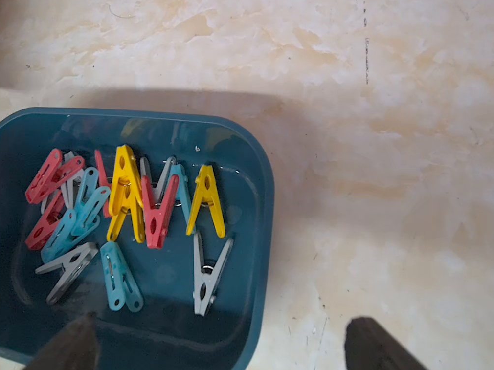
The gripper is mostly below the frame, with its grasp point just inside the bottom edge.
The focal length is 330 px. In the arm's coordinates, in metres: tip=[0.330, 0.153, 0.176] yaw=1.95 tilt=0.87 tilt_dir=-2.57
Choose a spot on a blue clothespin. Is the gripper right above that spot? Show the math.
Blue clothespin: at (123, 291)
Spot straight below the gripper: (255, 326)
Gap right in the image ≈ -0.108 m
Gap up in the image ≈ 0.019 m
Image right, in the arm's axes = (cos(yaw), sin(yaw)) = (cos(1.95), sin(1.95)) = (-0.370, 0.929)
Image up, in the arm's axes = (-sin(yaw), cos(yaw)) = (-0.929, -0.370)
Move = gap right × image right + gap up × image up = -0.108 × (-0.370, 0.929) + 0.019 × (-0.929, -0.370) = (0.022, -0.107) m
New position = tip + move = (0.330, 0.153) + (0.022, -0.107) = (0.352, 0.046) m
Distance to move = √(0.022² + (-0.107)²) = 0.109 m
Lined up (within 0.02 m)? 0.109 ≥ 0.02, so no
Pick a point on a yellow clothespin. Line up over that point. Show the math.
Yellow clothespin: at (208, 195)
Spot straight below the gripper: (255, 326)
Gap right in the image ≈ -0.039 m
Gap up in the image ≈ 0.086 m
Image right, in the arm's axes = (cos(yaw), sin(yaw)) = (cos(1.95), sin(1.95)) = (-0.370, 0.929)
Image up, in the arm's axes = (-sin(yaw), cos(yaw)) = (-0.929, -0.370)
Move = gap right × image right + gap up × image up = -0.039 × (-0.370, 0.929) + 0.086 × (-0.929, -0.370) = (-0.065, -0.068) m
New position = tip + move = (0.330, 0.153) + (-0.065, -0.068) = (0.265, 0.085) m
Distance to move = √((-0.065)² + (-0.068)²) = 0.094 m
Lined up to begin with (within 0.02 m)? 0.094 ≥ 0.02, so no
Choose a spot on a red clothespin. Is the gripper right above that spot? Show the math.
Red clothespin: at (155, 216)
Spot straight below the gripper: (255, 326)
Gap right in the image ≈ -0.079 m
Gap up in the image ≈ 0.070 m
Image right, in the arm's axes = (cos(yaw), sin(yaw)) = (cos(1.95), sin(1.95)) = (-0.370, 0.929)
Image up, in the arm's axes = (-sin(yaw), cos(yaw)) = (-0.929, -0.370)
Move = gap right × image right + gap up × image up = -0.079 × (-0.370, 0.929) + 0.070 × (-0.929, -0.370) = (-0.036, -0.099) m
New position = tip + move = (0.330, 0.153) + (-0.036, -0.099) = (0.294, 0.054) m
Distance to move = √((-0.036)² + (-0.099)²) = 0.105 m
Lined up (within 0.02 m)? 0.105 ≥ 0.02, so no
